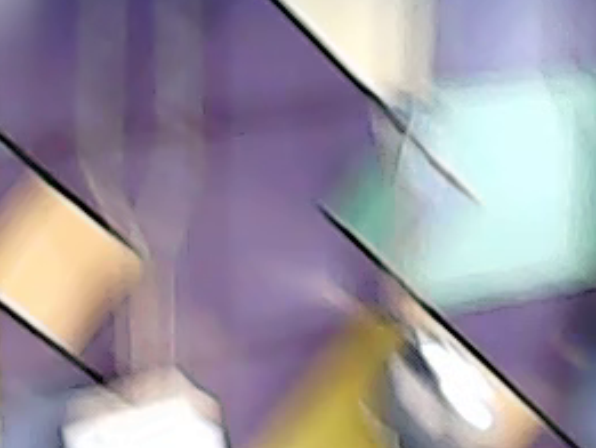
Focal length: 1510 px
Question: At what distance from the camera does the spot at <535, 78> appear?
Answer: I'd say 0.385 m.

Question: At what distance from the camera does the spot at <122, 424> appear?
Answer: I'd say 0.352 m.

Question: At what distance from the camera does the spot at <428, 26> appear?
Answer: I'd say 0.366 m.

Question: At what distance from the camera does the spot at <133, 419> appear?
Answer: I'd say 0.353 m.

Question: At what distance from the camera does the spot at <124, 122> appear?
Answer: I'd say 0.334 m.

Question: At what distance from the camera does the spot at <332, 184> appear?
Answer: I'd say 0.364 m.

